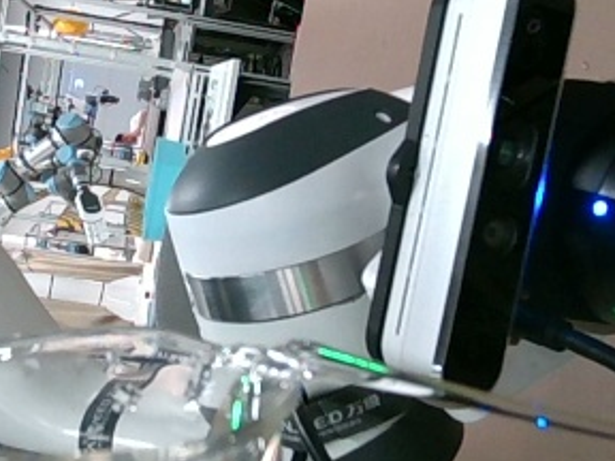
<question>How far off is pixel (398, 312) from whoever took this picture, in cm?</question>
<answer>20</answer>
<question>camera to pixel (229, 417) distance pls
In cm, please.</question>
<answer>12</answer>
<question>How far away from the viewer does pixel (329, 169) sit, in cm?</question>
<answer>25</answer>
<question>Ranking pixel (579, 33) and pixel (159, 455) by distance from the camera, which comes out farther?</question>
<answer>pixel (579, 33)</answer>
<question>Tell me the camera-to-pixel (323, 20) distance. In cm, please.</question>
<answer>128</answer>
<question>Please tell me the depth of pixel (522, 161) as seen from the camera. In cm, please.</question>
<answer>18</answer>
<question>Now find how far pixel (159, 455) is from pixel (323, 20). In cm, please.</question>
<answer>123</answer>
